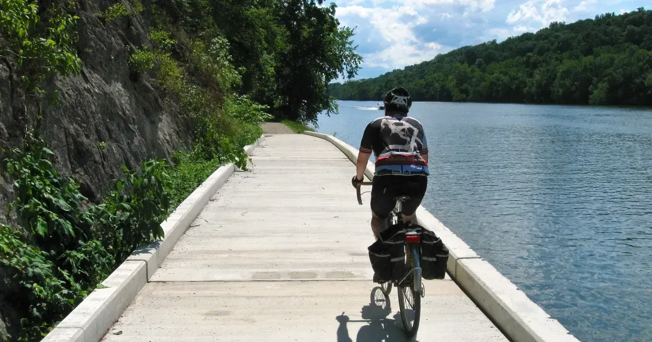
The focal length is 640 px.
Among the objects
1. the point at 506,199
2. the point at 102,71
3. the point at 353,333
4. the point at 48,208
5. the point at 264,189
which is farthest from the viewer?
the point at 506,199

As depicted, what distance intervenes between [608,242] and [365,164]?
9214 mm

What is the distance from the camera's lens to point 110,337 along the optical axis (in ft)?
16.0

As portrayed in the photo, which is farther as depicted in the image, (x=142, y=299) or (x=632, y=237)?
(x=632, y=237)

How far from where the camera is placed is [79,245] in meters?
6.07

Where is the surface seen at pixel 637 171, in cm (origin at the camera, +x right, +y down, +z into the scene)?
(1147, 1, 2370)

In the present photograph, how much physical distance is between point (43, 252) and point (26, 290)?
50 centimetres

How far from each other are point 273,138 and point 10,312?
22.6 metres

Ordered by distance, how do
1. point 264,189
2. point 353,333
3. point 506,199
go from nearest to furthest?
1. point 353,333
2. point 264,189
3. point 506,199

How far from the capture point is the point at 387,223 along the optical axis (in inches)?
213

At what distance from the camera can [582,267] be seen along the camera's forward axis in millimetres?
10930

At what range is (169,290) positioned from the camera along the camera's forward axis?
6.08m

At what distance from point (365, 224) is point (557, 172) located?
16477 millimetres

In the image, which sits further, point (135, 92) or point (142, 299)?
point (135, 92)

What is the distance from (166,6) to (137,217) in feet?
39.9

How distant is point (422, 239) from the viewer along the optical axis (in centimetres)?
477

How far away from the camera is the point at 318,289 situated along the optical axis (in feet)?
20.2

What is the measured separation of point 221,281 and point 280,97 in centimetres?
4254

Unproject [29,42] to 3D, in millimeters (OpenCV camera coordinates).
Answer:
(-2974, -1293, 6453)

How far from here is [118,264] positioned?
6496 mm

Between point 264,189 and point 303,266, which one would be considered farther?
point 264,189

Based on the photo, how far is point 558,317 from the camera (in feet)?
28.6

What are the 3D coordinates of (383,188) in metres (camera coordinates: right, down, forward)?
(0.45, 0.13, 5.02)
